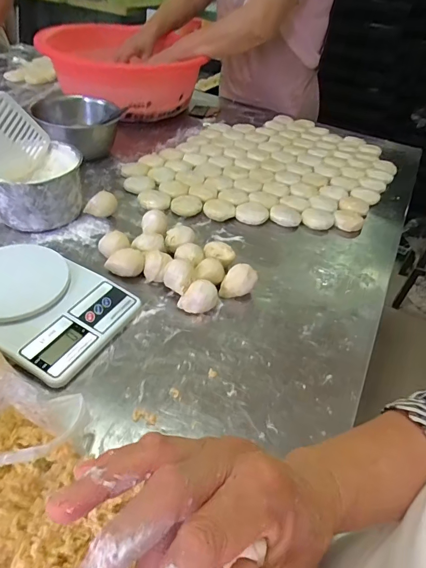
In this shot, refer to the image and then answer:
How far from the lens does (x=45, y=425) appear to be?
351mm

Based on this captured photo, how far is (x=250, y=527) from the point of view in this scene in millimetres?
181

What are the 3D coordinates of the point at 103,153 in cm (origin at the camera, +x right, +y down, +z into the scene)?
(-22.6, -26.7, 80.0)

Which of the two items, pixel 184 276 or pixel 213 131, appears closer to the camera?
pixel 184 276

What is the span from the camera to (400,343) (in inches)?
67.16

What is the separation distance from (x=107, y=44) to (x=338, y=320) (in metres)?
1.099

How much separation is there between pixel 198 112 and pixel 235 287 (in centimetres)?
70.7

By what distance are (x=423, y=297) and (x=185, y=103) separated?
4.380 ft

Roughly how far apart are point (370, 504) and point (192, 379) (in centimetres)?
23.3

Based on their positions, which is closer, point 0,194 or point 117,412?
point 117,412

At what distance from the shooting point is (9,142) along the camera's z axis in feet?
1.885

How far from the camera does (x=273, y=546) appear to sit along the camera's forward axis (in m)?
0.193

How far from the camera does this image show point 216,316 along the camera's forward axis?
52.2 cm

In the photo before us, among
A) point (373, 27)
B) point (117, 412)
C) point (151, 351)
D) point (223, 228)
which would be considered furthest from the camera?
point (373, 27)

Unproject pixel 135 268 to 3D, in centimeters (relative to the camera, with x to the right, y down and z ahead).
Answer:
(-10.8, -2.2, 54.7)

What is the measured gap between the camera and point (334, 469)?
0.260m

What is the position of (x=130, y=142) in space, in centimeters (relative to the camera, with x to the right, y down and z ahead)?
(-19.1, -32.7, 89.9)

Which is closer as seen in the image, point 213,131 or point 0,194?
point 0,194

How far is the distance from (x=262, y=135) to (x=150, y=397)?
73.8 centimetres

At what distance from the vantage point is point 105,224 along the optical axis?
648mm

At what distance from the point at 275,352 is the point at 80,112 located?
2.369ft

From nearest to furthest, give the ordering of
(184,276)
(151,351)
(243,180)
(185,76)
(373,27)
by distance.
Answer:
1. (151,351)
2. (184,276)
3. (243,180)
4. (185,76)
5. (373,27)

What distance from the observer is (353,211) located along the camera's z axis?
716 mm
